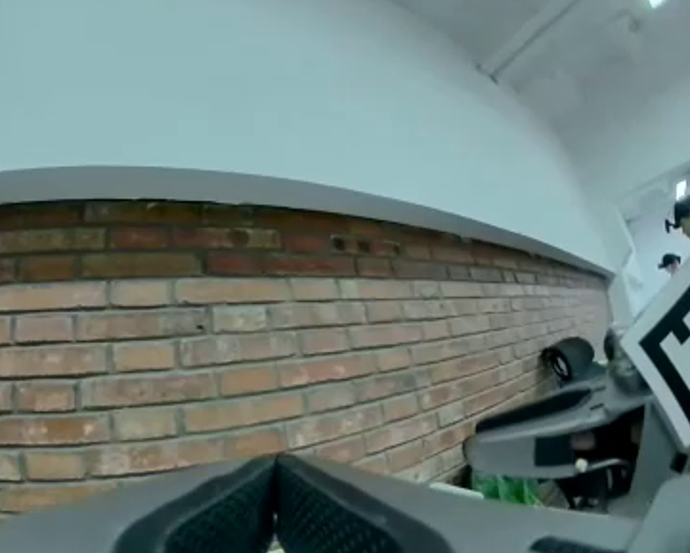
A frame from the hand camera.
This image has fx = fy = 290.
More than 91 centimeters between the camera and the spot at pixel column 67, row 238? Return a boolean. False
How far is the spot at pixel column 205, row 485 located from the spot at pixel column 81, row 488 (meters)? approx 0.480 meters
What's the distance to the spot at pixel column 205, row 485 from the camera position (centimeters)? The spot at pixel column 205, row 485 sits about 6.7 centimeters away.
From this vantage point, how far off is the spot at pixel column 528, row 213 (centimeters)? Somewhere near 114.9 centimeters.
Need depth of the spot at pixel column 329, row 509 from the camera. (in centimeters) Roughly 7.0 centimeters from the viewpoint.
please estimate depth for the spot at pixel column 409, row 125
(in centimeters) The camera is 83.2 centimeters from the spot at pixel column 409, row 125.
